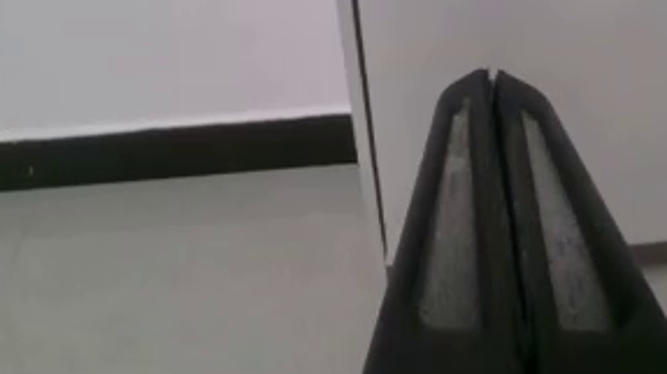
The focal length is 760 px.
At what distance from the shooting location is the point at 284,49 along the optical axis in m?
0.699

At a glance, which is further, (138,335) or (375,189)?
(138,335)

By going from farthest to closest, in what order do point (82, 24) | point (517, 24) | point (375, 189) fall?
point (82, 24) > point (375, 189) > point (517, 24)

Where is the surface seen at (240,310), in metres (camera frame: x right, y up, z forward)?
(-0.081, -0.106, 0.689)

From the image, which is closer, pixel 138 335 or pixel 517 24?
pixel 517 24

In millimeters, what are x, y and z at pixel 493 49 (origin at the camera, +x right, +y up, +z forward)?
(89, 78, 416)

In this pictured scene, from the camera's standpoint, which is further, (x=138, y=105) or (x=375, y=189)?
(x=138, y=105)

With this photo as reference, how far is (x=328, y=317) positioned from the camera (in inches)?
26.47

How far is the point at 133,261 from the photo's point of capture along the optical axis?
0.735 metres

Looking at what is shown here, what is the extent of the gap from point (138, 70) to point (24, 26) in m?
0.100

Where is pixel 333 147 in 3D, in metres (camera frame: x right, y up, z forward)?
(0.000, 0.041, 0.763)

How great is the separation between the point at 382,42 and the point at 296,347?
1.088ft

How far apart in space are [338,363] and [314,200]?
17.1cm

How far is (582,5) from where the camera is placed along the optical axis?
39.5 centimetres

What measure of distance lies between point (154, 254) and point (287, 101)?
189mm

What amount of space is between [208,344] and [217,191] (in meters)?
0.164

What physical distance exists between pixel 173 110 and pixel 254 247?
6.05 inches

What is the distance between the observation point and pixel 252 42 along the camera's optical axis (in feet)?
2.276

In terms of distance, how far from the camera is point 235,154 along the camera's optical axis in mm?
770

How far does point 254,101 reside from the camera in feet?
2.421

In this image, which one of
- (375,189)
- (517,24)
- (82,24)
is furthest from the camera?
(82,24)

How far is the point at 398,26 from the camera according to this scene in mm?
405

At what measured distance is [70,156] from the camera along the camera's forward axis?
2.535 feet
